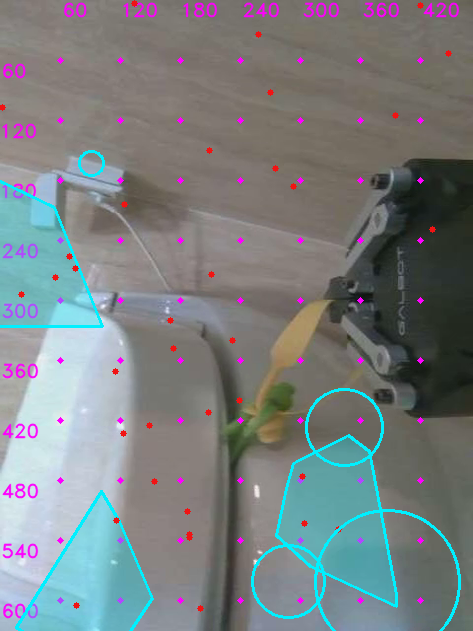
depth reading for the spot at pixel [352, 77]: 330 millimeters
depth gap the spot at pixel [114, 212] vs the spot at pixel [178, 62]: 370 millimeters
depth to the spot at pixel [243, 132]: 466 millimeters
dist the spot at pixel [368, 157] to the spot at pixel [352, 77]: 143 millimeters
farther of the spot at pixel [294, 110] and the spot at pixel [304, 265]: The spot at pixel [304, 265]
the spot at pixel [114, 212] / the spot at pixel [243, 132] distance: 342 millimeters
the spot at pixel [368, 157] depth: 462 millimeters
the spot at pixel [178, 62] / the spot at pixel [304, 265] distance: 480 millimeters
